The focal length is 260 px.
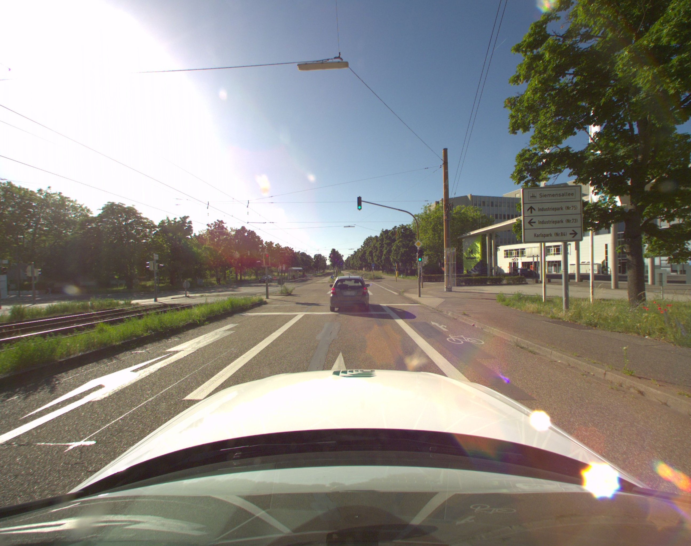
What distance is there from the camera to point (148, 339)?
6.31m

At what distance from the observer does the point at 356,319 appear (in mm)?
9023

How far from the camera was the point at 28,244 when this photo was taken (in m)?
38.6

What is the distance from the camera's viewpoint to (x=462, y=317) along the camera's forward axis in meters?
8.68

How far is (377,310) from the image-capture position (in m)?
11.1

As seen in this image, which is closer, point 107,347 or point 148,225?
point 107,347

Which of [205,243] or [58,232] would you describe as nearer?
[58,232]

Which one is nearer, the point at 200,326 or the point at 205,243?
the point at 200,326

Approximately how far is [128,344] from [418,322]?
7.47 meters

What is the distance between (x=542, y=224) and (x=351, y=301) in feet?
23.1

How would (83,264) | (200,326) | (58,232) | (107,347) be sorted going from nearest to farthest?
(107,347) < (200,326) < (83,264) < (58,232)

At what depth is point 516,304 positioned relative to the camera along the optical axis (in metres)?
10.9

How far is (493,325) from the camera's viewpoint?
23.1ft

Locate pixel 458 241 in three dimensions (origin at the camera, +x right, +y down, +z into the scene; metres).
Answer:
(23.03, -6.23, 54.94)

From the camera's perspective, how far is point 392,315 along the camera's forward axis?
977 cm

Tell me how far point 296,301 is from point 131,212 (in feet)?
127

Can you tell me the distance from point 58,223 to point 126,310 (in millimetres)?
43733

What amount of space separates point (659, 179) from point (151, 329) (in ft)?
50.5

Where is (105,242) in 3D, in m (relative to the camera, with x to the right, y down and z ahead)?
(-32.82, -3.81, 34.70)

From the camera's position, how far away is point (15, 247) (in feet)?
118

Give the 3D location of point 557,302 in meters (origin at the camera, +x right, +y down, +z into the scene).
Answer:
(10.95, 1.60, 13.70)

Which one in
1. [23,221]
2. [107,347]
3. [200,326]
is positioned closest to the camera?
[107,347]

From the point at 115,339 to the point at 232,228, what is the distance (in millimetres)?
75624
